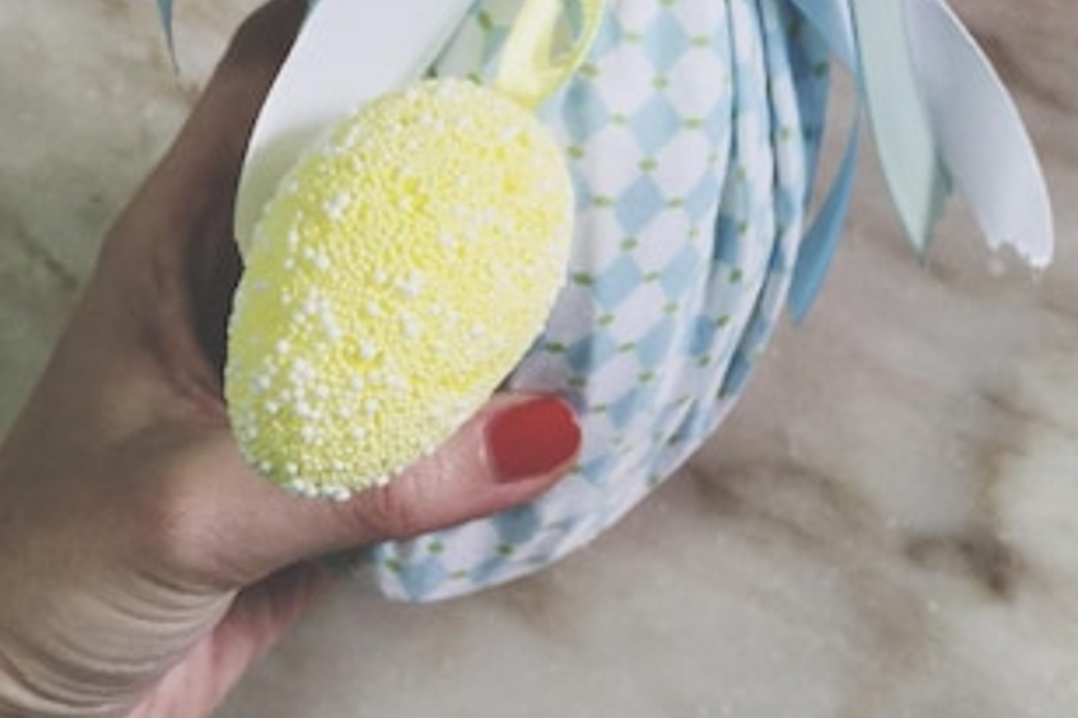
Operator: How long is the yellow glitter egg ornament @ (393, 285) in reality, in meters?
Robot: roughly 0.060m
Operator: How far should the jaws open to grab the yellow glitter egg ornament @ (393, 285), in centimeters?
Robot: roughly 4.0cm
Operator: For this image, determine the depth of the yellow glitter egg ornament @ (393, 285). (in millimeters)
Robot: roughly 464mm
